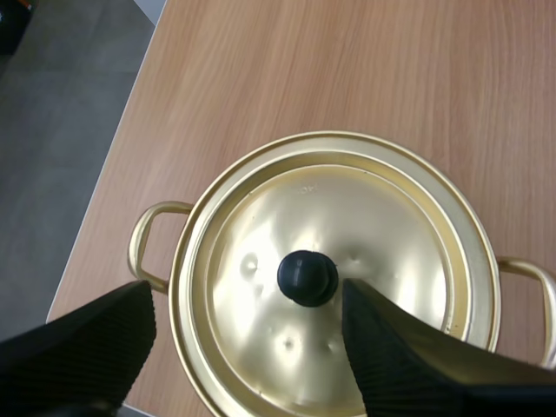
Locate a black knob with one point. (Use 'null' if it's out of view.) (x=307, y=279)
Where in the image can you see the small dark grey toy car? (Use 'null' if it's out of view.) null
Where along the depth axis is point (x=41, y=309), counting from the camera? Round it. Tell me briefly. Point (x=41, y=309) is at a depth of 1.2 m.
